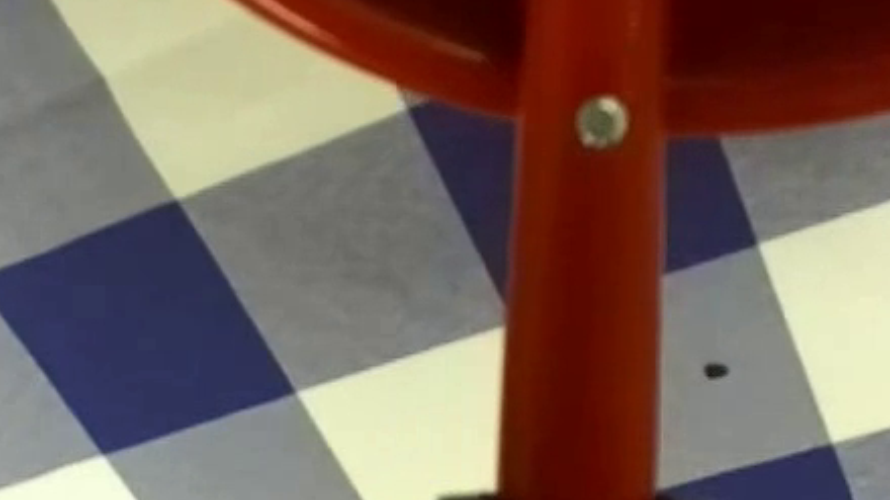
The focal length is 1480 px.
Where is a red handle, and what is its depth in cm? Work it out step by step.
Pixel: (591, 185)
Opposite edges: (509, 317), (658, 323)
Span in pixels = √((658 - 509)² + (323 - 317)²) = 149 px
Actual span ≈ 1.6 cm
Depth = focal length · actual span / span in pixels = 1480 · 1.6 / 149 = 15.9 cm
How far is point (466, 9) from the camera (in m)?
0.173
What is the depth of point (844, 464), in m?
0.262
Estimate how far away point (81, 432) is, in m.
0.279
